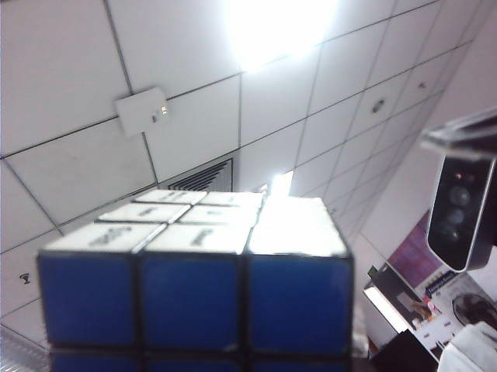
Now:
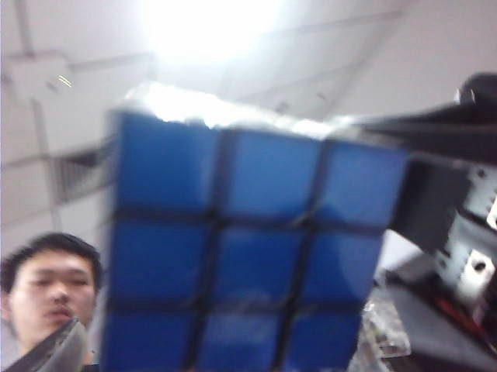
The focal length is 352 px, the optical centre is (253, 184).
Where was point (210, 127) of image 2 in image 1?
moved
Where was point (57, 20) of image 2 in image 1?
[153, 57]
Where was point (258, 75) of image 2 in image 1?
[349, 76]
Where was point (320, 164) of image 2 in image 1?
moved
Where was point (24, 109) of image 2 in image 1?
[135, 143]
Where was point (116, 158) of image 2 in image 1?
moved
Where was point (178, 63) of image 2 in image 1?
[266, 78]
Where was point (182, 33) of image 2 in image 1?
[267, 47]
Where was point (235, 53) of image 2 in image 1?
[322, 57]
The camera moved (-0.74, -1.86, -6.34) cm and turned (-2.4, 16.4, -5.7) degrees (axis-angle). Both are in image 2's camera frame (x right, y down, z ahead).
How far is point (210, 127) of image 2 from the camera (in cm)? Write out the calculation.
Same point in image 1: it moved, so can't triangulate
Estimated depth ≈ 7.2 cm
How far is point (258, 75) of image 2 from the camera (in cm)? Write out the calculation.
Same point in image 1: (349, 76)
Lens distortion: small
With the camera's turn undone = (349, 76) rotated by (2.4, -16.4, 5.7) degrees = (257, 69)
Disparity in y = 69 − 75 = -6 px, too small to triangulate
Estimated depth ≈ 243.6 cm
